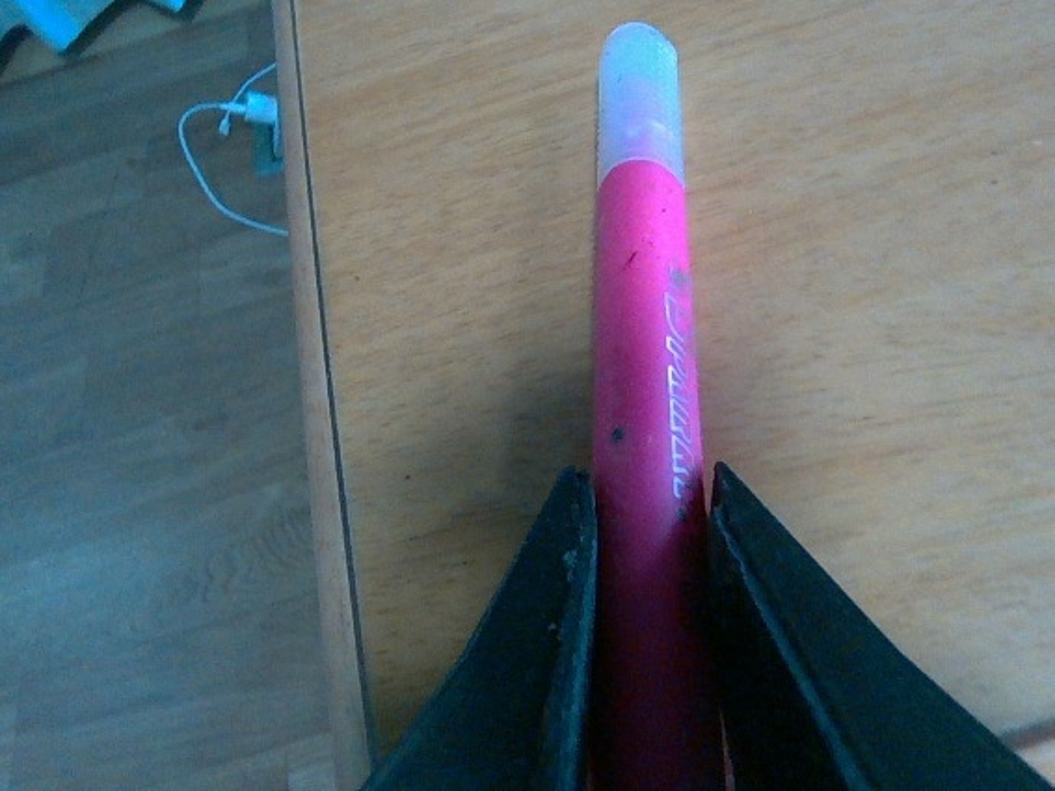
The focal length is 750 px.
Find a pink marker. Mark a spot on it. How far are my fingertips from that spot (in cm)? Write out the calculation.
Where the fingertips would meet: at (640, 490), depth ≈ 10.2 cm
Pink marker: at (654, 715), depth ≈ 7.8 cm
Ahead = object depth − fingertip depth = 7.8 − 10.2 = -2.4 cm
Right of the fingertips ≈ -0.1 cm
Down from the fingertips ≈ 2.0 cm
Straight-line distance = √(ahead² + right² + down²) = √((-2.4)² + (-0.1)² + 2.0²) = 3.1 cm
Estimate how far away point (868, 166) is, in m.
0.138
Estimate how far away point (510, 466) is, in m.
0.122
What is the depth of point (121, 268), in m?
0.891
